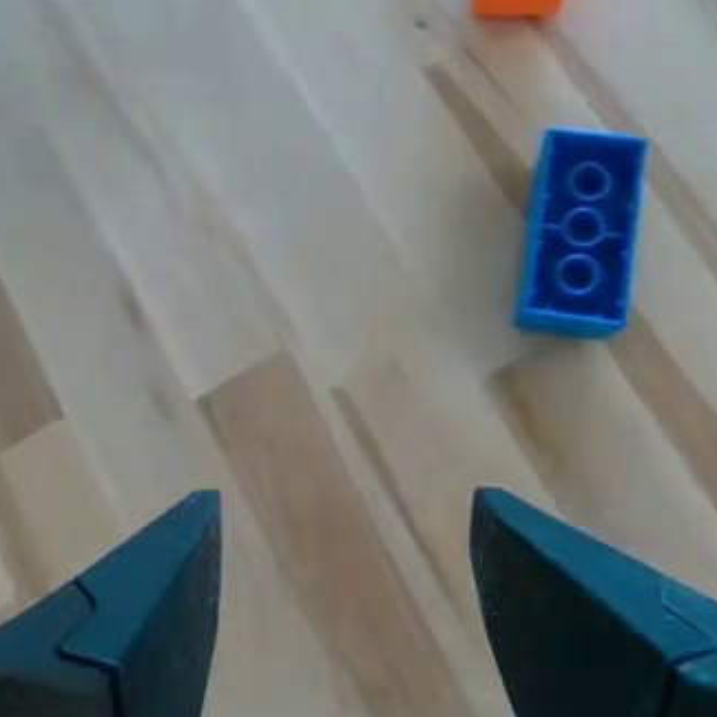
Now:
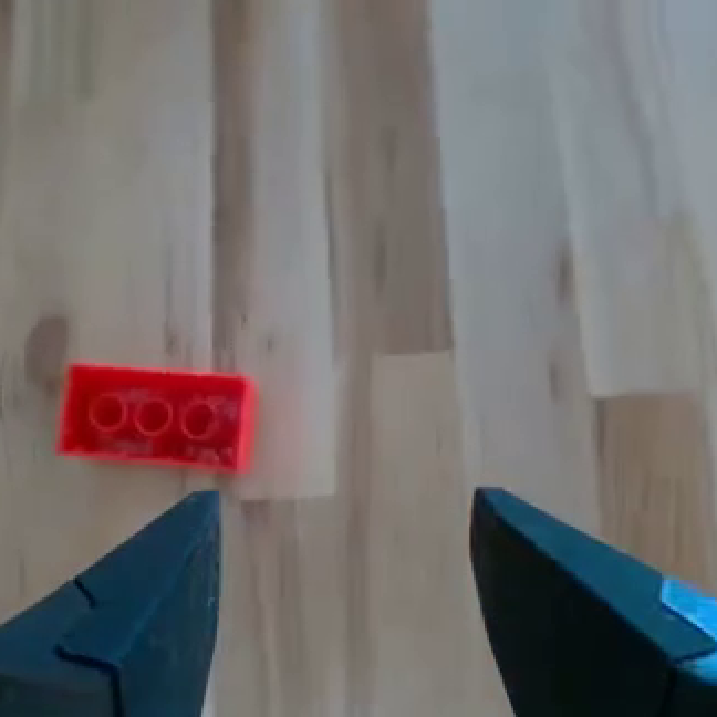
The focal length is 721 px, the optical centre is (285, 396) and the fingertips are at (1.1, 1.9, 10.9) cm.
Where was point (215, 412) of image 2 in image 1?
out of view
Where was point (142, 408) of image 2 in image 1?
out of view
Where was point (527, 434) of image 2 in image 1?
[156, 459]
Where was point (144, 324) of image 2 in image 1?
out of view
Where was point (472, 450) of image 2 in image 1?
[114, 496]
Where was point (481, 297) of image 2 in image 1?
[68, 356]
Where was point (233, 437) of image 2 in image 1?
out of view
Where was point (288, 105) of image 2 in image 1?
out of view
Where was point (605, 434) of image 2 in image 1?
[219, 426]
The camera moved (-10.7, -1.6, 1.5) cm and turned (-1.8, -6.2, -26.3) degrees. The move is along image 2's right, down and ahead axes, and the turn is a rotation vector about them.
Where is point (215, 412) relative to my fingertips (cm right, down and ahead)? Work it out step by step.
Same point in image 1: out of view, so can't triangulate
Depth ≈ 24.2 cm
Right of the camera = (x − centre x) × depth / focal length = (215 − 285) × 24.2 / 721 = -2.3 cm
Down from the camera = (y − centre y) × depth / focal length = (412 − 396) × 24.2 / 721 = 0.5 cm
From the fingertips = (right, down, depth) − fingertips = (-2.3, 0.5, 24.2) − (1.1, 1.9, 10.9) = (-3.4, -1.4, 13.3) cm
Between the fingers? no
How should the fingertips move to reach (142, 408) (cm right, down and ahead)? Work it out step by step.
Same point in image 1: out of view, so can't triangulate
Depth ≈ 24.6 cm
Right of the camera = (x − centre x) × depth / focal length = (142 − 285) × 24.6 / 721 = -4.9 cm
Down from the camera = (y − centre y) × depth / focal length = (408 − 396) × 24.6 / 721 = 0.4 cm
From the fingertips = (right, down, depth) − fingertips = (-4.9, 0.4, 24.6) − (1.1, 1.9, 10.9) = (-6.0, -1.5, 13.7) cm
Between the fingers? no
